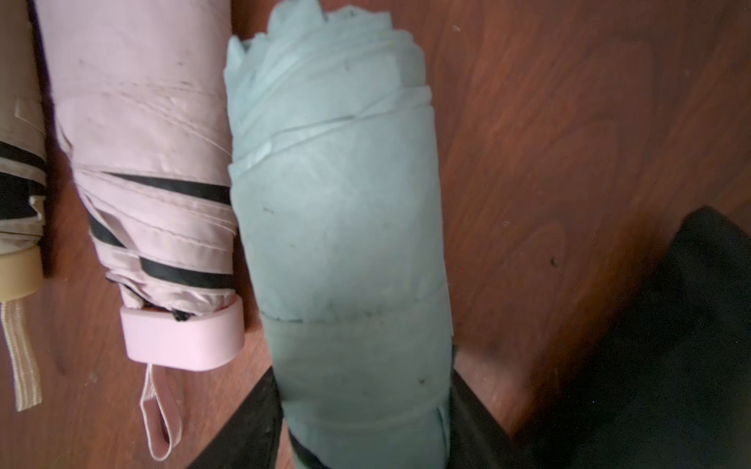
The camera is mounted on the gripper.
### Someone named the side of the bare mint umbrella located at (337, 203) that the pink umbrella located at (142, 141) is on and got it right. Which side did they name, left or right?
left

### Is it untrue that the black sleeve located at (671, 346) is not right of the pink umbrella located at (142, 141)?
yes

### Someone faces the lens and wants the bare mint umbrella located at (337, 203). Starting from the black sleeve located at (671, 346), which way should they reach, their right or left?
right

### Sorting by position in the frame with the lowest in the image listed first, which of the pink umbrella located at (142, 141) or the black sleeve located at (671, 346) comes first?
the black sleeve

